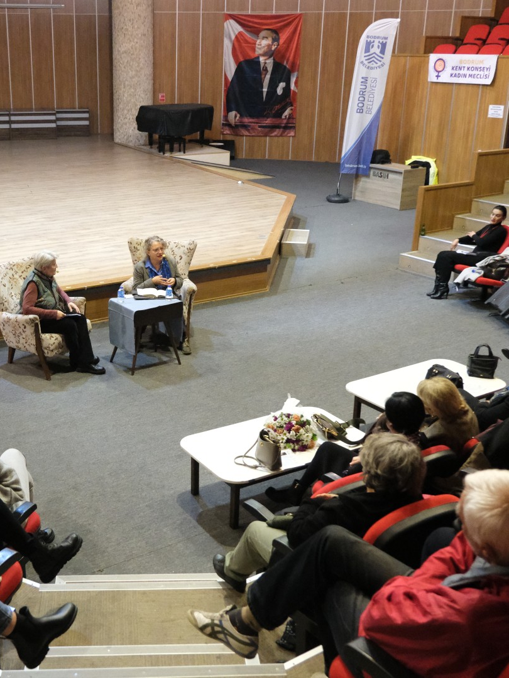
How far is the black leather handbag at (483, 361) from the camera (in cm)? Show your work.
Edges: (484, 343), (484, 378)
Real size ≈ 29.1 cm
Size in the image = 378 − 343 = 35 px
Focal length ≈ 790 px
Distance = focal length × real size / size in the image = 790 × 29.1 / 35 = 656.8 cm
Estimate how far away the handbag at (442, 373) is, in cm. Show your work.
Edges: (426, 370), (463, 381)
Real size ≈ 31.2 cm
Size in the image = √((463 − 426)² + (381 − 370)²) = 39 px
Distance = focal length × real size / size in the image = 790 × 31.2 / 39 = 632.0 cm
